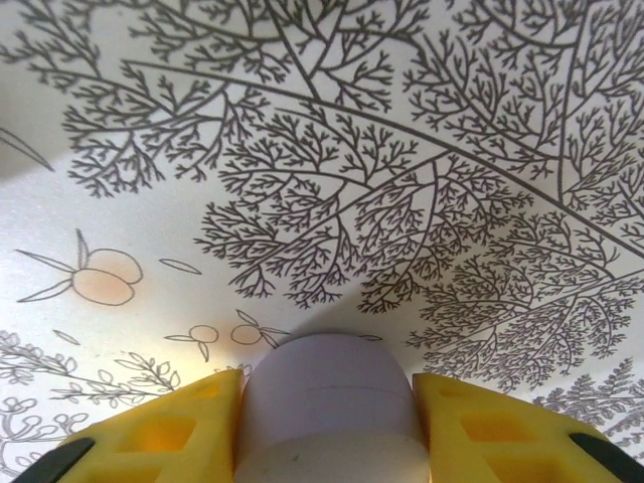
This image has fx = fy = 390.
[request] Please tell me whether the surface at (260, 16) or the lilac charging case near (327, 372) is farther from the camera. Tell me briefly.
[reply] My answer is the lilac charging case near (327, 372).
[request] Please tell me whether the surface at (300, 343) or the surface at (481, 455) is farther from the camera. Tell me briefly.
[reply] My answer is the surface at (300, 343).
[request] What's the camera's distance to the surface at (326, 220)? (Unit: meters) Tell me briefly.
[reply] I'd estimate 0.071 m.
[request] Under 0.09 m from the camera, the surface at (194, 224)? Yes or no?
[reply] yes
[request] What is the depth value of the surface at (163, 341)? (Unit: meters) Tell me briefly.
[reply] It's about 0.086 m away.
[request] distance camera the surface at (209, 375)
(Unit: meters) Tell me briefly.
[reply] Roughly 0.088 m.
